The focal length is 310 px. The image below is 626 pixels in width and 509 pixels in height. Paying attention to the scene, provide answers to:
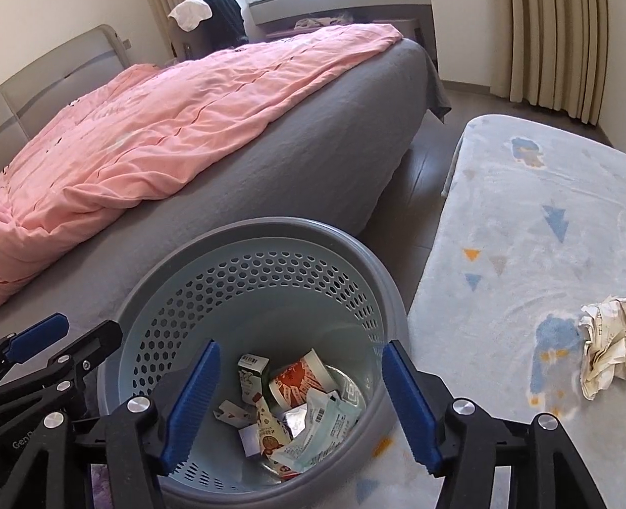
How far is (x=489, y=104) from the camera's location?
4.719 ft

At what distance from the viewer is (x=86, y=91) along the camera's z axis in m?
1.451

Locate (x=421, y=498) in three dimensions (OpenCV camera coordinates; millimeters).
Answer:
(65, 142, 132)

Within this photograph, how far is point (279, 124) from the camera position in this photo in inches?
17.86

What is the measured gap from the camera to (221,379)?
0.386 meters

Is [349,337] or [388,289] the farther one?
[349,337]

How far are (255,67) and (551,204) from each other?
25.04 inches

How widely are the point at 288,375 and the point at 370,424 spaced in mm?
258

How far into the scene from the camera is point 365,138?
1.920ft

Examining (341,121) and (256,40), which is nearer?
(341,121)

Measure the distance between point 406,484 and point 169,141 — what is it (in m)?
0.506

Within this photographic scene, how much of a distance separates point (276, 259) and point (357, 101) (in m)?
0.401

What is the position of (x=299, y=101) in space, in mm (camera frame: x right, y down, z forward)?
(-22, -268, 497)

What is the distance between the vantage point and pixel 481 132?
38.6 cm

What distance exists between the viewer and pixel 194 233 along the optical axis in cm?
33.7

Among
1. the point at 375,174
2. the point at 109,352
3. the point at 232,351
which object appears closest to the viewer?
the point at 109,352

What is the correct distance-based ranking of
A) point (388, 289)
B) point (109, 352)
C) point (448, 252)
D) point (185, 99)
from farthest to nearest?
point (185, 99) > point (448, 252) > point (388, 289) > point (109, 352)

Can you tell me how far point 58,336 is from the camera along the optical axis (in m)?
0.162

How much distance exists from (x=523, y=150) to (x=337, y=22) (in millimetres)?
2044

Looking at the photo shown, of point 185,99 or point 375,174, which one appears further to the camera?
point 375,174

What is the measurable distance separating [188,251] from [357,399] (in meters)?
0.287

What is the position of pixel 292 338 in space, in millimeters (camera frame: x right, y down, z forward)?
(-27, 113, 409)

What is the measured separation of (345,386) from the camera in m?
0.396
